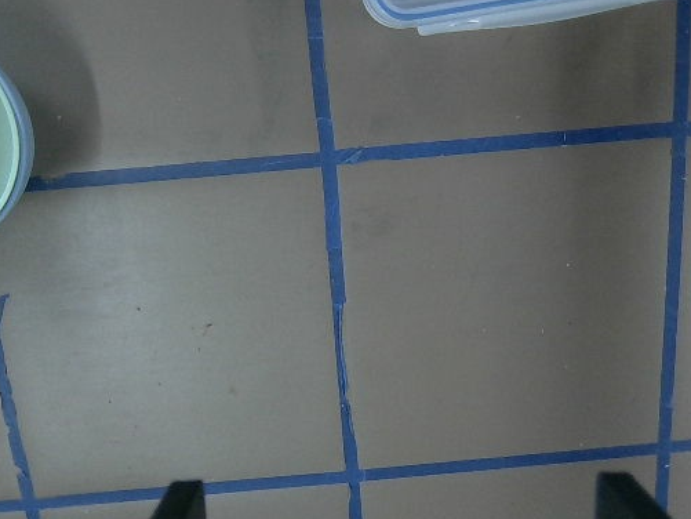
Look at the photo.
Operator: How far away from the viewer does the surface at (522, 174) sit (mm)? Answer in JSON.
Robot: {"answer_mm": 436}
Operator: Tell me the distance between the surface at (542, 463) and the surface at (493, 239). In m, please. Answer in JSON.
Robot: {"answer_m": 0.184}
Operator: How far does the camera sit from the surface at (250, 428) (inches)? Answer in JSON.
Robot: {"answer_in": 18.9}
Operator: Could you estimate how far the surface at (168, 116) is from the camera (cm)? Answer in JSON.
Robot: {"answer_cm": 42.3}
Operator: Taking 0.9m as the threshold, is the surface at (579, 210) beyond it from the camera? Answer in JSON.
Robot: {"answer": false}
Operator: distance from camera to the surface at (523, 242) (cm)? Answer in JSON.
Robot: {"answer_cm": 44.8}
